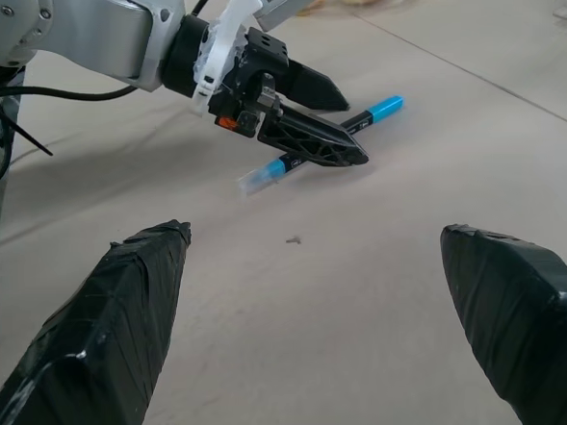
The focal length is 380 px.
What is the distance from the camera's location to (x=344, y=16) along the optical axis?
1.409ft

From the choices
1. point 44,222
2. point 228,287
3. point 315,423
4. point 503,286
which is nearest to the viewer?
point 503,286

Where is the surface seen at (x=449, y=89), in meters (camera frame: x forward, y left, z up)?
(0.300, -0.132, 0.098)

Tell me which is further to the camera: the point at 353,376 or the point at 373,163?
the point at 373,163

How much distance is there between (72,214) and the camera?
0.272m

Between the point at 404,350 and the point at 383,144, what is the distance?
0.148m

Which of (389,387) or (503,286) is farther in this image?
(389,387)

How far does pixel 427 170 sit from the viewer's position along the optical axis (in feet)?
0.802

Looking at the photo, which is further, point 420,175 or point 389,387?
point 420,175

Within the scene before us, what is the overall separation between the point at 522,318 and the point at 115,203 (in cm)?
26.5

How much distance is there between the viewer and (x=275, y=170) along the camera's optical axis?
25.9 centimetres

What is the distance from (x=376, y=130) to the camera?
281mm

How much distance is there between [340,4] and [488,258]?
0.446 m

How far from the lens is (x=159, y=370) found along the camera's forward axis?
0.079 m

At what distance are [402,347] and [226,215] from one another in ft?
0.431

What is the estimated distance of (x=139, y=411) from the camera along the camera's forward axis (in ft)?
0.227

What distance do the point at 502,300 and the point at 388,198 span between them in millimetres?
163

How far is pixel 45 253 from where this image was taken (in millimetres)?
250

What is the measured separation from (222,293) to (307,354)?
0.191 feet

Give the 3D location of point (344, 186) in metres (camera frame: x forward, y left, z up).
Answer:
(0.247, -0.039, 0.017)

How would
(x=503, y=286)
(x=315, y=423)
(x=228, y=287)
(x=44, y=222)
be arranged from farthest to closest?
1. (x=44, y=222)
2. (x=228, y=287)
3. (x=315, y=423)
4. (x=503, y=286)

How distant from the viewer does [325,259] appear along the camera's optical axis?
212 mm

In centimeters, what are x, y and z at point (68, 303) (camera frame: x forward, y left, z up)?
(6.2, 3.6, -1.5)
